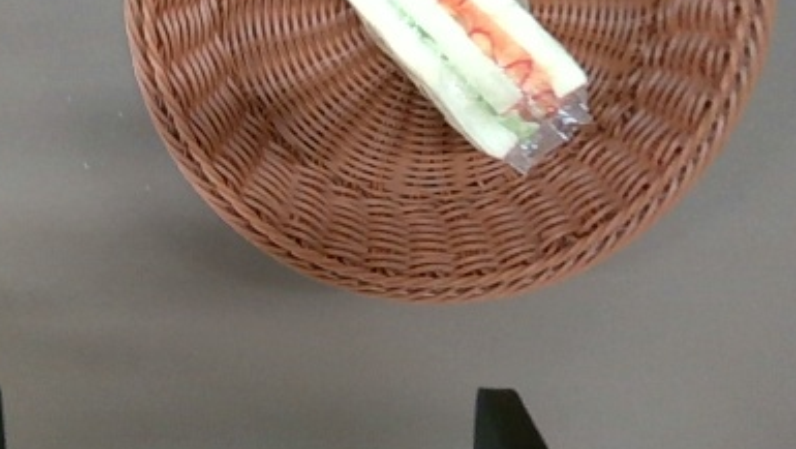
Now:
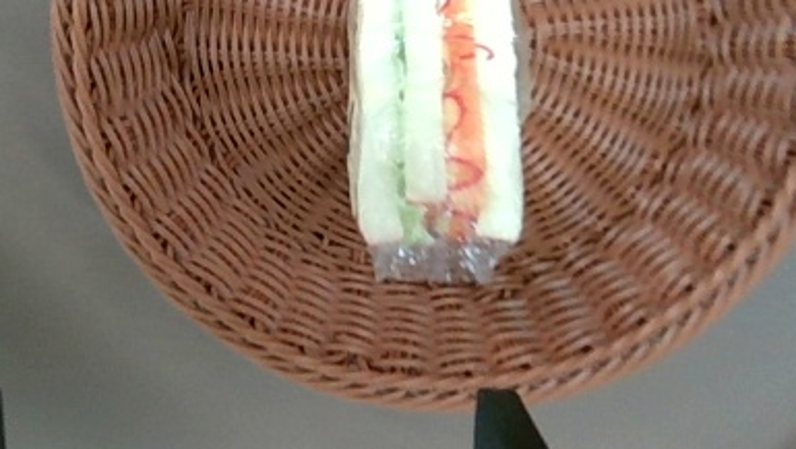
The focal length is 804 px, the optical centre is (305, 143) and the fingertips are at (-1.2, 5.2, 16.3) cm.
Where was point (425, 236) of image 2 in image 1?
[530, 125]
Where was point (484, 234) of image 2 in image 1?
[563, 94]
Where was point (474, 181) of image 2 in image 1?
[531, 69]
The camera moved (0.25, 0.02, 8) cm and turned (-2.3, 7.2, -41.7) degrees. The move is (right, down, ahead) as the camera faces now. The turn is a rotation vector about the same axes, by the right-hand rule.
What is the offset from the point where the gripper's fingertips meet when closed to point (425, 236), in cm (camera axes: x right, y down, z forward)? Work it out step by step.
Match in image 1: (530, 125)
Lens distortion: small
Without the rotation = (530, 125) rotated by (2.3, -7.2, 41.7) degrees = (400, 212)
Disparity in x = 400 - 425 = -25 px
Pixels from centre = 400 - 305 = 95 px
Depth = (focal length · move right - pixels from centre · move ahead) / disparity = (804 · 0.25 - 95 · 8) / (-25) = (201 - 760) / (-25) = -559 / (-25) = 22.4 cm
Right of the camera = (x - centre x) · depth / focal length = (425 - 305) · 22.4 / 804 = 3.3 cm
Down from the camera = (y - centre y) · depth / focal length = (236 - 143) · 22.4 / 804 = 2.6 cm
Offset = (right, down, depth) - fingertips = (3.3, 2.6, 22.4) - (-1.2, 5.2, 16.3) = (4.5, -2.6, 6.1) cm
If I closed now, would that point be between the fingertips? no
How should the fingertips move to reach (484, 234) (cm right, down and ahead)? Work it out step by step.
Match in image 1: (563, 94)
Lens distortion: small
Without the rotation = (563, 94) rotated by (2.3, -7.2, 41.7) degrees = (443, 210)
Disparity in x = 443 - 484 = -41 px
Pixels from centre = 443 - 305 = 138 px
Depth = (focal length · move right - pixels from centre · move ahead) / disparity = (804 · 0.25 - 138 · 8) / (-41) = (201 - 1104) / (-41) = -903 / (-41) = 22.0 cm
Right of the camera = (x - centre x) · depth / focal length = (484 - 305) · 22.0 / 804 = 4.9 cm
Down from the camera = (y - centre y) · depth / focal length = (234 - 143) · 22.0 / 804 = 2.5 cm
Offset = (right, down, depth) - fingertips = (4.9, 2.5, 22.0) - (-1.2, 5.2, 16.3) = (6.1, -2.7, 5.7) cm
If I closed now, would that point be between the fingertips? no
